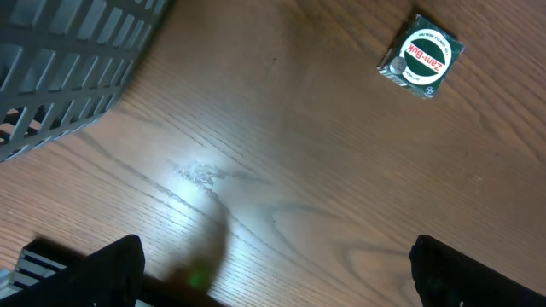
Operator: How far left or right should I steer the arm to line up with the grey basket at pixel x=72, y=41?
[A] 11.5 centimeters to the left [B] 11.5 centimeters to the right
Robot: A
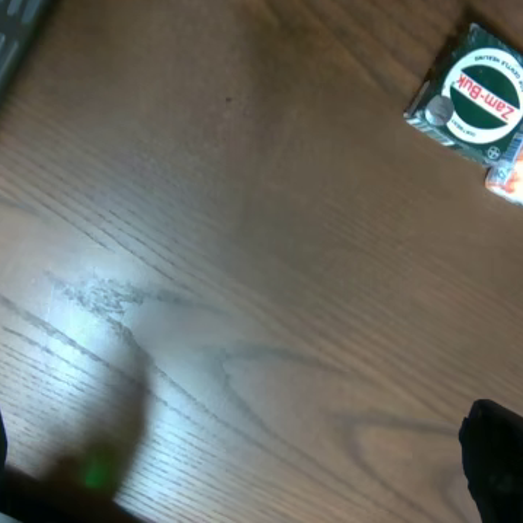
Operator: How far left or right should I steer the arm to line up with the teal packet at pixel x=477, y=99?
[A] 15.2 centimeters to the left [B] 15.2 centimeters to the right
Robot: B
